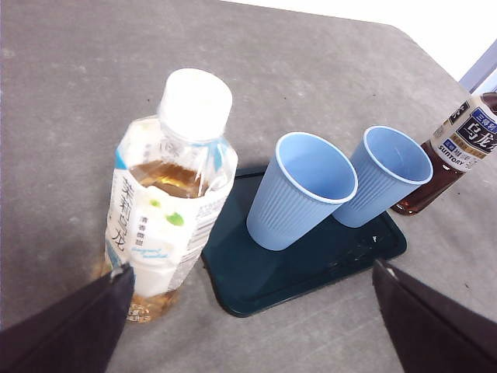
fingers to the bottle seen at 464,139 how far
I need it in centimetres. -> approx. 36.3 cm
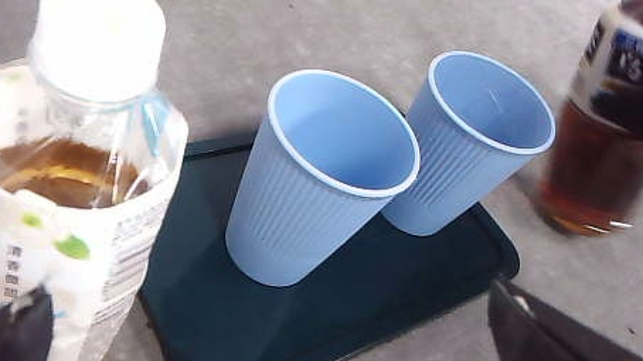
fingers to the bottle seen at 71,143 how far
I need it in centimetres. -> approx. 8.0 cm
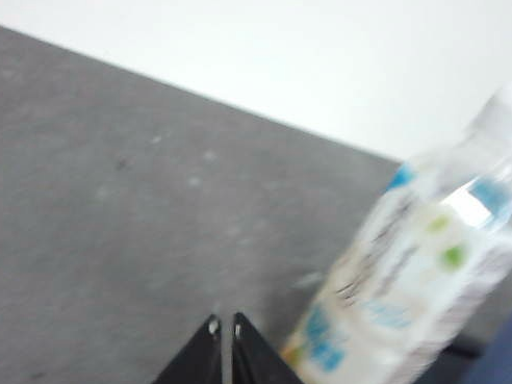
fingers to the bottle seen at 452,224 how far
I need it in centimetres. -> approx. 11.7 cm
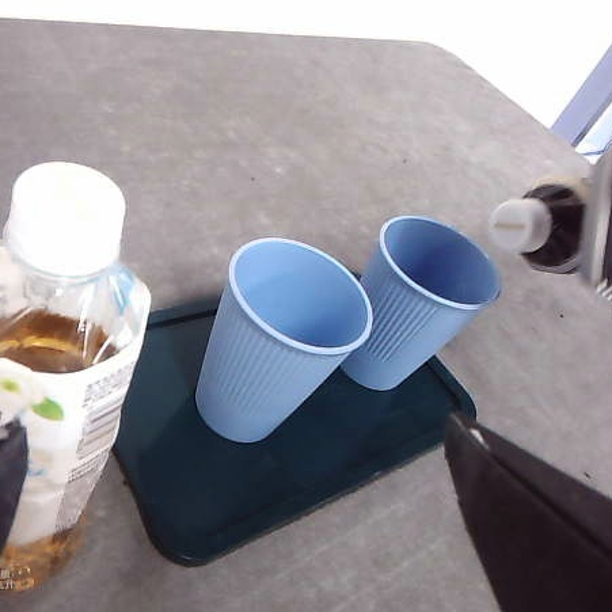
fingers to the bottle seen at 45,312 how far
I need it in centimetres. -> approx. 8.6 cm
